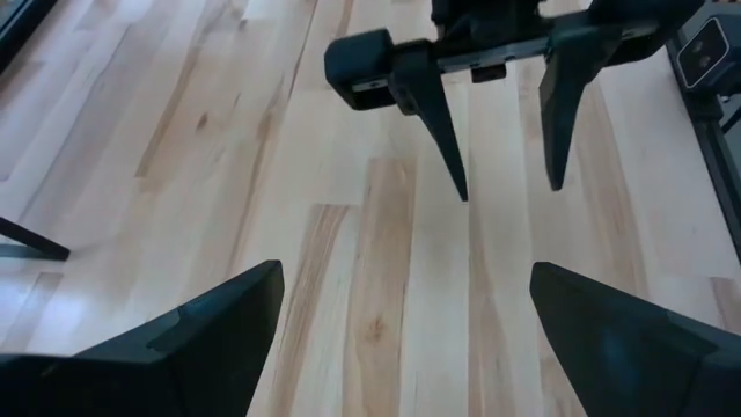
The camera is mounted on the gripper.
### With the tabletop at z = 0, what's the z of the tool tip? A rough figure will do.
17 centimetres

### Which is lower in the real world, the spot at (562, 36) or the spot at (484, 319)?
The spot at (484, 319)

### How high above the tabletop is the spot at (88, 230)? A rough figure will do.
0 centimetres

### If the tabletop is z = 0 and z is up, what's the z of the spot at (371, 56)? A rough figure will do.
13 centimetres

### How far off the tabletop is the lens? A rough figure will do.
27 centimetres

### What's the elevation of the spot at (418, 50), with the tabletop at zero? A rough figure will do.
13 centimetres

